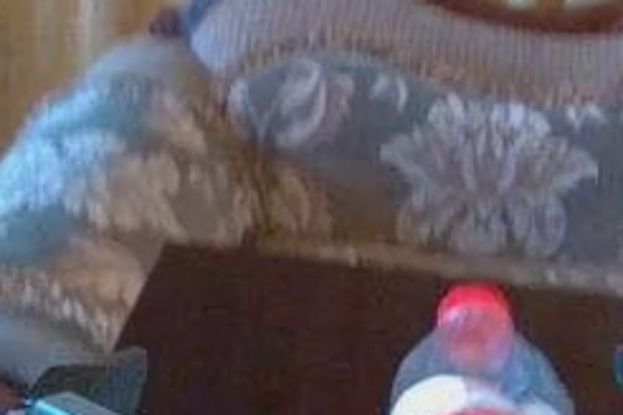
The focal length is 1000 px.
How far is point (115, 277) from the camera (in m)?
0.948
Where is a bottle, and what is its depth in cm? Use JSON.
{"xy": [472, 390], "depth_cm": 34.9}
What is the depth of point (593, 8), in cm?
169.6
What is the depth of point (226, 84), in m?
1.470
